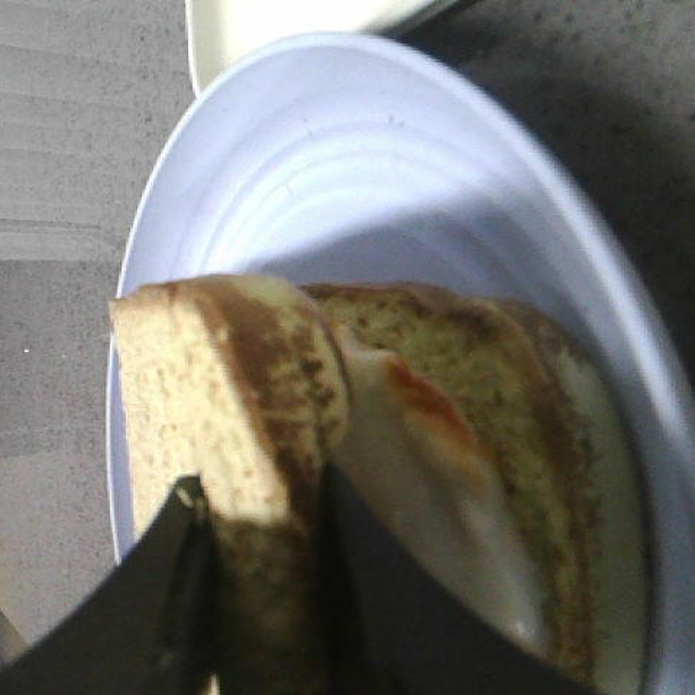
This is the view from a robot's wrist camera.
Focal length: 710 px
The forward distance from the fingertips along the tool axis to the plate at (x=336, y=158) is 8 centimeters.
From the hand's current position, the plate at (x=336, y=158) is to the right.
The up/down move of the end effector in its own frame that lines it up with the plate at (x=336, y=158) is 5 centimeters up.
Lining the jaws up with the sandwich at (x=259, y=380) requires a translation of 0 centimeters to the left and 3 centimeters up.
